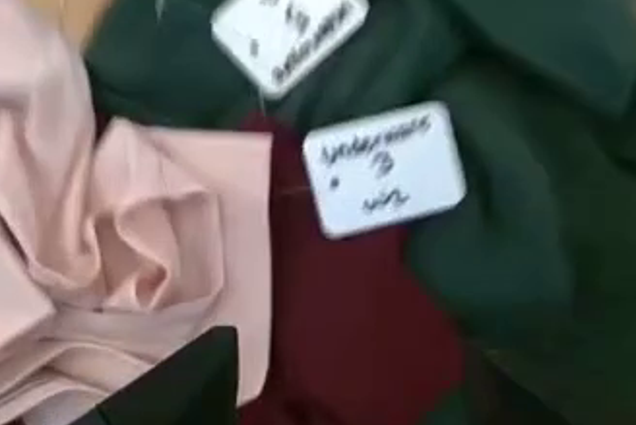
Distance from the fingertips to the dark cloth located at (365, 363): 10.8 centimetres.
